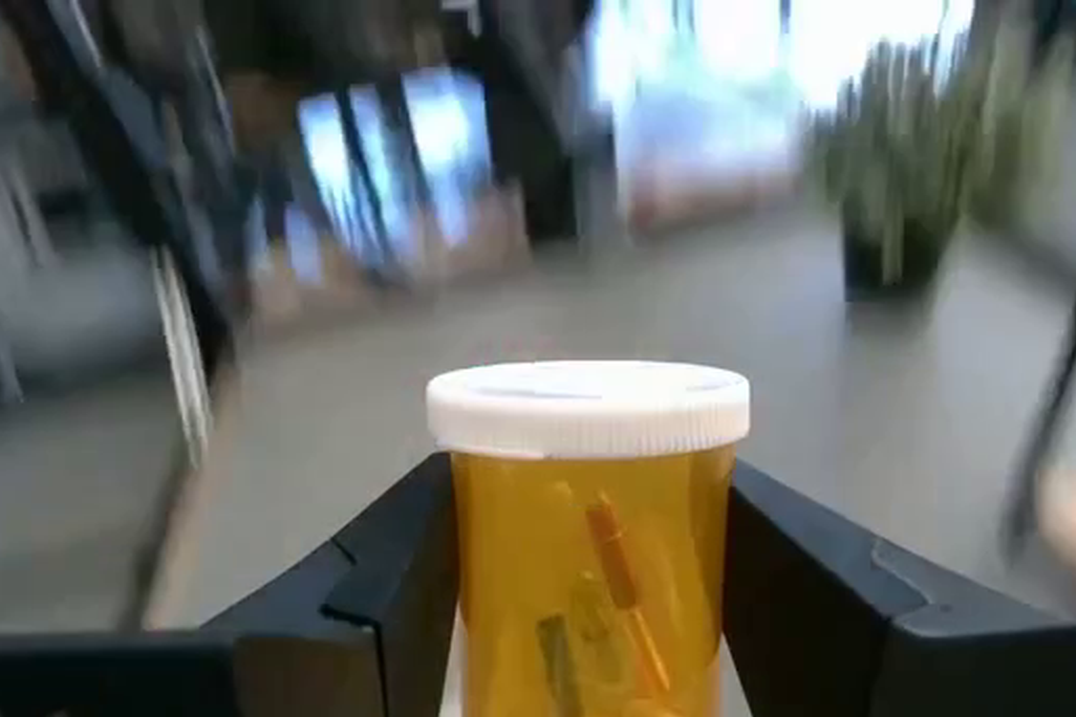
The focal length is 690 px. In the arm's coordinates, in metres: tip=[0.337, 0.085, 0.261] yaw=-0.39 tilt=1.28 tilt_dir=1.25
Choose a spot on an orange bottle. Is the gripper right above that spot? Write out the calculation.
Orange bottle: pixel (592, 554)
Where the gripper would land: (598, 492)
Error right in the image ~ 0.000 m
Error up in the image ~ -0.023 m
Image right, in the arm's axes = (cos(yaw), sin(yaw)) = (cos(-0.39), sin(-0.39)) = (0.925, -0.380)
Image up, in the arm's axes = (-sin(yaw), cos(yaw)) = (0.380, 0.925)
Move = error right * image right + error up * image up = 0.000 * (0.925, -0.380) + (-0.023) * (0.380, 0.925) = (-0.009, -0.021) m
Goal = tip + move = (0.337, 0.085) + (-0.009, -0.021) = (0.328, 0.064) m
Distance to move = sqrt((-0.009)**2 + (-0.021)**2) = 0.023 m
Lined up (within 0.02 m)? 0.023 >= 0.02, so no
